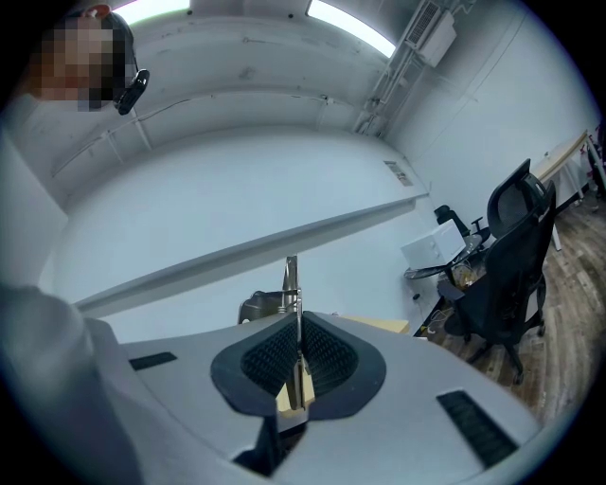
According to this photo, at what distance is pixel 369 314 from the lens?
43.13 inches

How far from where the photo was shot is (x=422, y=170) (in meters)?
2.19

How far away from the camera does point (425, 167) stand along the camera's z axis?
210.4 cm

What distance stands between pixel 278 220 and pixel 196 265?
71.1 centimetres

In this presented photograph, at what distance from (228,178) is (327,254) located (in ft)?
3.68

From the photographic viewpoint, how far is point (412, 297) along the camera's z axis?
4.153 ft

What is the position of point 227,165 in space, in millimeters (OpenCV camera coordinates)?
(-735, -743, 1222)

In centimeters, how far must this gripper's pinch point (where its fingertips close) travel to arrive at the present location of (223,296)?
102.0

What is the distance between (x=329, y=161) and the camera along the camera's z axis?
1.61 meters

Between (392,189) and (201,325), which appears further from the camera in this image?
(392,189)

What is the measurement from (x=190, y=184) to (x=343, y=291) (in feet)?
5.35

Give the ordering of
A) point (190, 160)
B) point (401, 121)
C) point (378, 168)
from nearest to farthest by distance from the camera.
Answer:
point (190, 160)
point (378, 168)
point (401, 121)

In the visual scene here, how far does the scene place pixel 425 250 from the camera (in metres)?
0.92

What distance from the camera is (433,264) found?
2.875 ft

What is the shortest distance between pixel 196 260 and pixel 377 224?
5.907ft

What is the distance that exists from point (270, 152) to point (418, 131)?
293.1 centimetres

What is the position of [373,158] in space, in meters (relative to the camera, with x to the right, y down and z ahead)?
(1.157, -1.335, 2.004)

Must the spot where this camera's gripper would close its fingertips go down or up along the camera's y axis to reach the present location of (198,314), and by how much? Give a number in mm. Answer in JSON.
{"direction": "down", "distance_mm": 454}

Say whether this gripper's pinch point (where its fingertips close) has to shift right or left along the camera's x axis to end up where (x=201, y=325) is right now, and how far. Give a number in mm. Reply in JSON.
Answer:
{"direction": "left", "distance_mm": 683}

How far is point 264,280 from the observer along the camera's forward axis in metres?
1.02

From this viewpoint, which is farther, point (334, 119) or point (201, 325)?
point (334, 119)

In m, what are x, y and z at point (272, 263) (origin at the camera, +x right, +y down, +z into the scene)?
(-0.234, 0.180, 1.088)

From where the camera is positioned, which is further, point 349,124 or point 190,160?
point 349,124

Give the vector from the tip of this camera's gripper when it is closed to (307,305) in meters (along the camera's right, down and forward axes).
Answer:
(0.043, 0.432, 0.909)

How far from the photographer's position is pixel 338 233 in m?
1.37

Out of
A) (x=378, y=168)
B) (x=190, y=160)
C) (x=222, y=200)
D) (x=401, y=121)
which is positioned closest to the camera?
(x=222, y=200)

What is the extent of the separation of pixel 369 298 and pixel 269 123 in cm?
254.4
